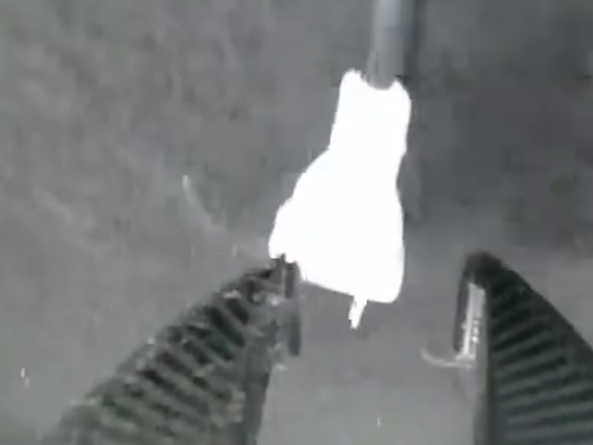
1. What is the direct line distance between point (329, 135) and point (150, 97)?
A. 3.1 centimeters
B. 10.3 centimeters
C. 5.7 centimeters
A
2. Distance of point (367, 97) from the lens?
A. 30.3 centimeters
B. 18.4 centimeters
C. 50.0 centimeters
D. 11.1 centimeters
D
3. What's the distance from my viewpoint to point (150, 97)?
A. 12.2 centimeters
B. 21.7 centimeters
A
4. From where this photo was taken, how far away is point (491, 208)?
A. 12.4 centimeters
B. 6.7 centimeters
A
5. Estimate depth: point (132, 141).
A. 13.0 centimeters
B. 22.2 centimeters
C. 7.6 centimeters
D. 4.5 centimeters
A
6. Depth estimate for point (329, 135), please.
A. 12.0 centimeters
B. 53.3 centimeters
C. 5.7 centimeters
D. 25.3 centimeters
A
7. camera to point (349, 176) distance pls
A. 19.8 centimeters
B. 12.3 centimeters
B
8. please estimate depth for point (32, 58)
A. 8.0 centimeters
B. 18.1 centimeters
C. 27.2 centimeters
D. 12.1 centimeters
D
